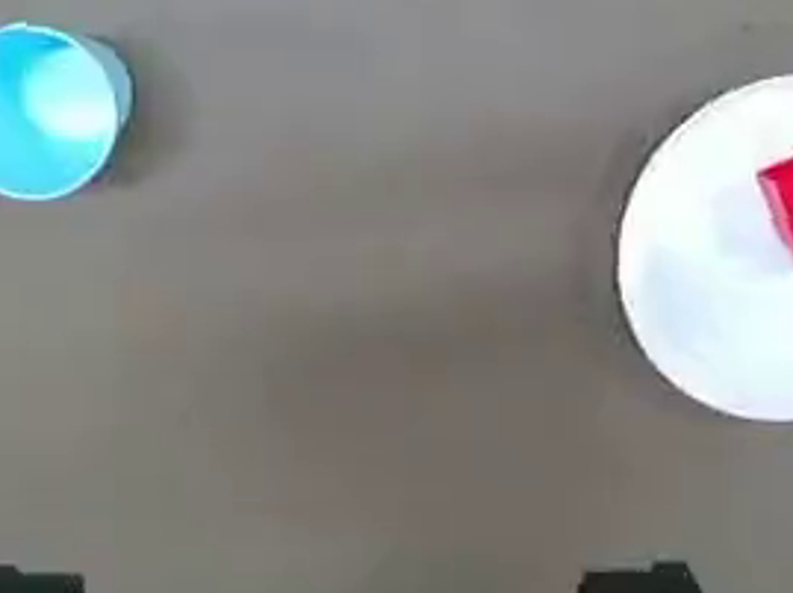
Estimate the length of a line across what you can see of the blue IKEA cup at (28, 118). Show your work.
True size: about 8.3 cm
Edges: (3, 195), (58, 30)
Size in pixels = sqrt((58 - 3)^2 + (195 - 30)^2) = 174 px
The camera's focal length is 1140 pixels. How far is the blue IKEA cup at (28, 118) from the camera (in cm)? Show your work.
Depth = focal length * true size / size in pixels = 1140 * 8.3 / 174 = 54.4 cm
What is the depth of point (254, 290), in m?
0.603
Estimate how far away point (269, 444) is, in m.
0.624
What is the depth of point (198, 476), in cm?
62.7
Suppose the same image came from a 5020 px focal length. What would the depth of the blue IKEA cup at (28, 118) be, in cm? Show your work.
Depth = focal length * true size / size in pixels = 5020 * 8.3 / 174 = 239.5 cm
